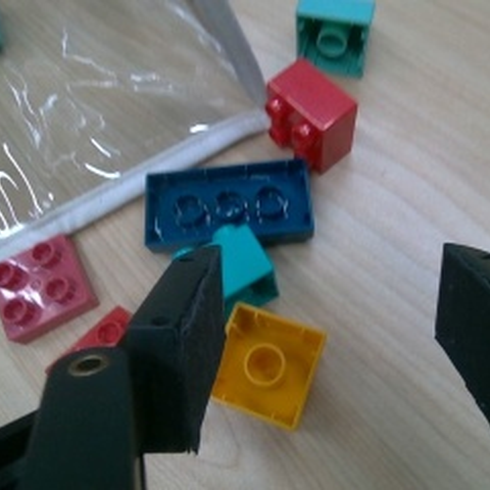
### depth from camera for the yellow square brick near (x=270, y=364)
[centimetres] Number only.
14.3

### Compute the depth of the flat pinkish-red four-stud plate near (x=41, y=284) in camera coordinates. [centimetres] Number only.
16.5

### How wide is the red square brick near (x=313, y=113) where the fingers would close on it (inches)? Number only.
1.7

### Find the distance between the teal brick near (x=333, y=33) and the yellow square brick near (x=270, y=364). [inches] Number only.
5.4

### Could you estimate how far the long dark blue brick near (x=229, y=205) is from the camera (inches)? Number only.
6.9

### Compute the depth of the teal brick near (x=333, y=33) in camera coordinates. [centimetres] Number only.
18.7

